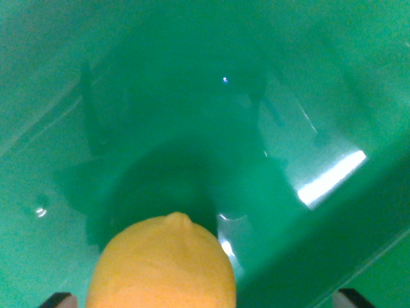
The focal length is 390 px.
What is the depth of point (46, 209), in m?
0.160
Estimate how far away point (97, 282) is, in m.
0.130
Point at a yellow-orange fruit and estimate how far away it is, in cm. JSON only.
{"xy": [161, 266], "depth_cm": 12.2}
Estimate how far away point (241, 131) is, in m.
0.163
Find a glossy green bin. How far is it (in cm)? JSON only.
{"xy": [192, 96], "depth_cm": 15.8}
